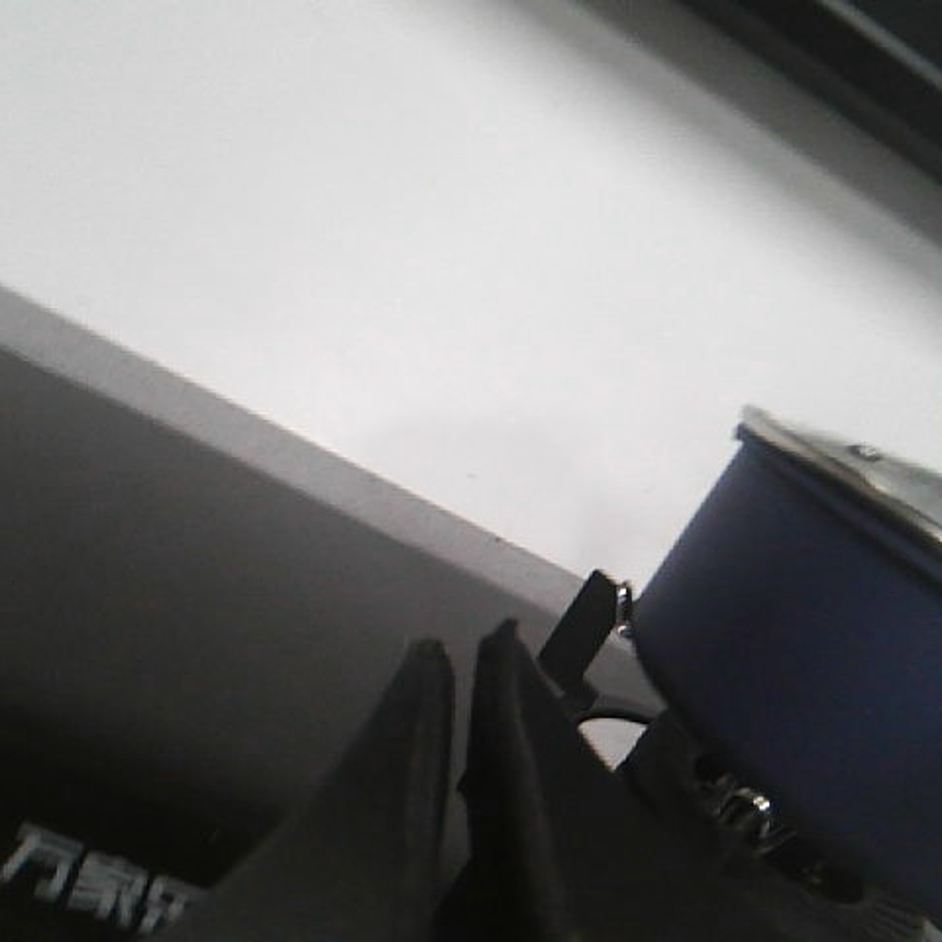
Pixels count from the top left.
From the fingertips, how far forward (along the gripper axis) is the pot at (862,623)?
That'd be 5.3 in.
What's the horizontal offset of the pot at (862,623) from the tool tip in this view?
Around 4.4 in to the right.
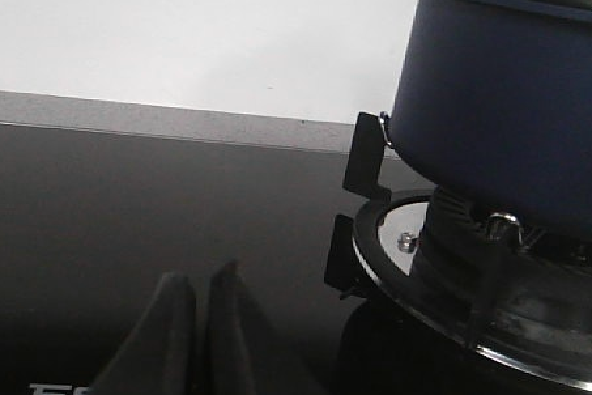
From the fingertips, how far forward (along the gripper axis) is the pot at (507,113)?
That'd be 5.6 in.
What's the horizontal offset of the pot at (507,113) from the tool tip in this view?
Around 4.8 in to the right.
